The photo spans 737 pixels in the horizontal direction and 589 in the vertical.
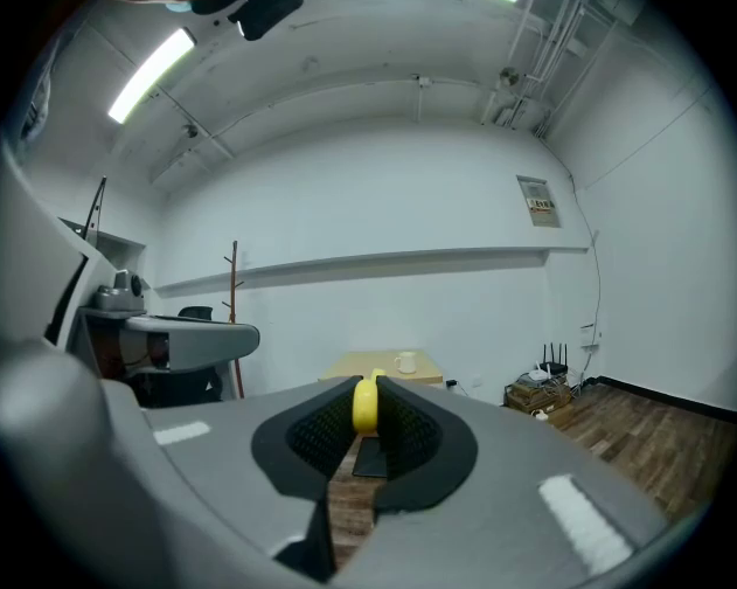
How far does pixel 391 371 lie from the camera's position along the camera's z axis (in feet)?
2.797

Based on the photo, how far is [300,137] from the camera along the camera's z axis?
1.463 m

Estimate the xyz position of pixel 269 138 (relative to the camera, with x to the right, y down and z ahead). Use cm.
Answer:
(-118.4, -184.6, 149.9)

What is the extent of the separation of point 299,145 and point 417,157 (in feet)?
4.035

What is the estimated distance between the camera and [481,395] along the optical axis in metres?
1.264

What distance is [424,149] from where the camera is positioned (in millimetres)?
1293

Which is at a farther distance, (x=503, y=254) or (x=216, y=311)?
(x=216, y=311)

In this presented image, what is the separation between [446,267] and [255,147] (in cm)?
256.6

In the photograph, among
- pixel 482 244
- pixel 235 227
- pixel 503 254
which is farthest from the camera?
pixel 235 227

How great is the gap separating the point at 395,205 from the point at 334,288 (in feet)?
2.725

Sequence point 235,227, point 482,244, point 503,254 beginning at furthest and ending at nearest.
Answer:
point 235,227, point 503,254, point 482,244

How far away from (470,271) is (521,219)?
2.232ft

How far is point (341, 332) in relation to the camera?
1.417 metres

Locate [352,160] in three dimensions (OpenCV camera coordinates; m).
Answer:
(-0.150, -1.212, 1.359)

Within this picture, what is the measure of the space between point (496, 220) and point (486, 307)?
2.395 ft

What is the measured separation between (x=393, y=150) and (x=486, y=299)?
1.560 metres

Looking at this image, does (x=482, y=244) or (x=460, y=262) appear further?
(x=460, y=262)

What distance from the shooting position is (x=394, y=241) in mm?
1263

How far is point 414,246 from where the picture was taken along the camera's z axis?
124.4cm

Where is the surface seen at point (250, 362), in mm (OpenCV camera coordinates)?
(-1167, 683, 1499)

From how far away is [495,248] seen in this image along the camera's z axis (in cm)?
120.4

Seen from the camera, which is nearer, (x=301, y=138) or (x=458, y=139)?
(x=458, y=139)

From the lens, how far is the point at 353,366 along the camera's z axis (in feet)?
3.198
